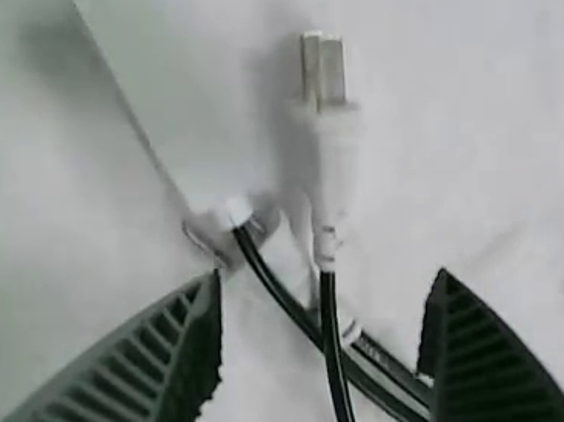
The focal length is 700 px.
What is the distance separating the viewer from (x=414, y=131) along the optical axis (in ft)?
0.53

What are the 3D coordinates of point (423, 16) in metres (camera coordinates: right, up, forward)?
(0.030, 0.042, 0.149)

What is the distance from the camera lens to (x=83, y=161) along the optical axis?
0.16 meters

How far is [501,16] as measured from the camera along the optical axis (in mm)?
150

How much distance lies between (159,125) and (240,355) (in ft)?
0.22

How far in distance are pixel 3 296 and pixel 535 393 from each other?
0.13 metres

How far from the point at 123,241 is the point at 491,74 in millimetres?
94

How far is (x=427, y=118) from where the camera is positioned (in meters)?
0.16

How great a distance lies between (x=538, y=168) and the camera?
0.539 feet

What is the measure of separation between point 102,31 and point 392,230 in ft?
0.27

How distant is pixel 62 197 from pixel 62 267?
0.02 metres

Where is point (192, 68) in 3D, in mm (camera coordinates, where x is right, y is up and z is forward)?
(-20, 31, 151)

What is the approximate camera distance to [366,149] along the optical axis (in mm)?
161

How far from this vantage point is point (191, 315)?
116 millimetres

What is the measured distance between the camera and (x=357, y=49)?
0.497 feet

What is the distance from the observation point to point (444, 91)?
0.513 feet

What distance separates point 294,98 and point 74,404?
0.09 m

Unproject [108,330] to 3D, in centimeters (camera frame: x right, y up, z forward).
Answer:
(-4.5, -3.1, 18.0)
